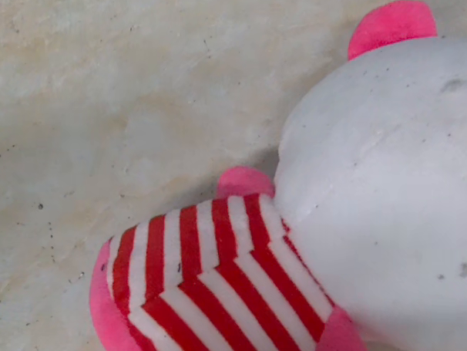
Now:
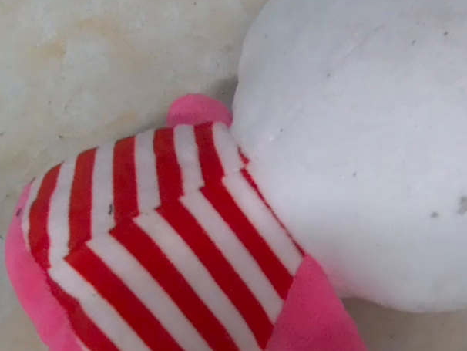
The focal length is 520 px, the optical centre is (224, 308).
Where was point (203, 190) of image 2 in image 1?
[253, 253]
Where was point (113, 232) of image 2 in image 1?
[181, 286]
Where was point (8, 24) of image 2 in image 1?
[78, 99]
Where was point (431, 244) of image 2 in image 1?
[439, 300]
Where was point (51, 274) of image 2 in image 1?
[130, 318]
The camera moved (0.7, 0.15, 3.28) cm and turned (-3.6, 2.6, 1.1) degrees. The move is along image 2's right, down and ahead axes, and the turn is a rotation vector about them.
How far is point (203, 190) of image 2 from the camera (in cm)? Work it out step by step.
Match in image 1: (253, 253)
Lens distortion: small, but non-square pixels can throw off triangulation
Depth ≈ 14.1 cm
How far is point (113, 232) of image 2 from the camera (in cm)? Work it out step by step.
Match in image 1: (181, 286)
Lens distortion: small, but non-square pixels can throw off triangulation
Depth ≈ 13.7 cm
